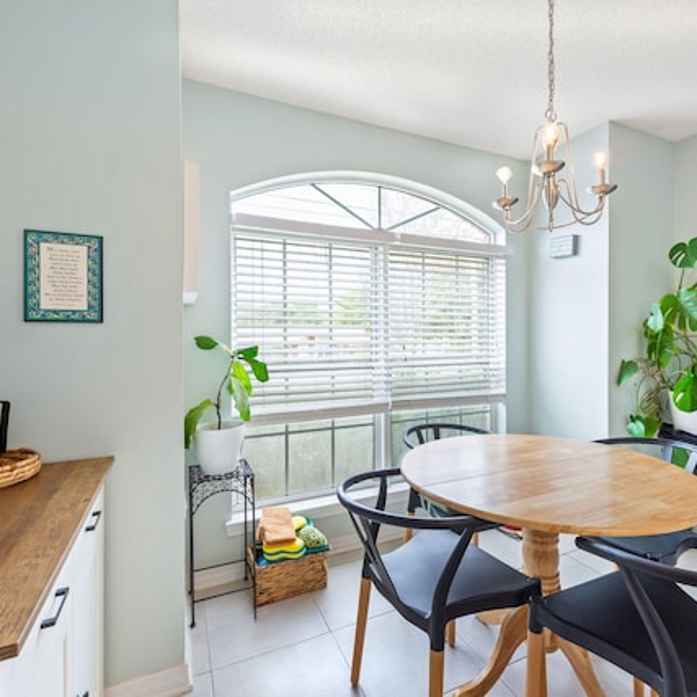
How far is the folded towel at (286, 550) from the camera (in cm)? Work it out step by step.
Edge pixels: (261, 555), (305, 546)
Physical size ≈ 23.1 cm
Size in pixels = √((305 - 261)² + (555 - 546)²) = 45 px
Focal length ≈ 440 px
Depth = focal length × physical size / size in pixels = 440 × 23.1 / 45 = 225.9 cm
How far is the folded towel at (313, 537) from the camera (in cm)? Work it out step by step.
Edge pixels: (305, 525), (321, 552)
Physical size ≈ 16.4 cm
Size in pixels = √((321 - 305)² + (552 - 525)²) = 31 px
Depth = focal length × physical size / size in pixels = 440 × 16.4 / 31 = 232.8 cm
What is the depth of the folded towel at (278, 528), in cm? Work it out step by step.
Edge pixels: (257, 534), (296, 534)
Physical size ≈ 20.8 cm
Size in pixels = 296 - 257 = 39 px
Depth = focal length × physical size / size in pixels = 440 × 20.8 / 39 = 234.7 cm
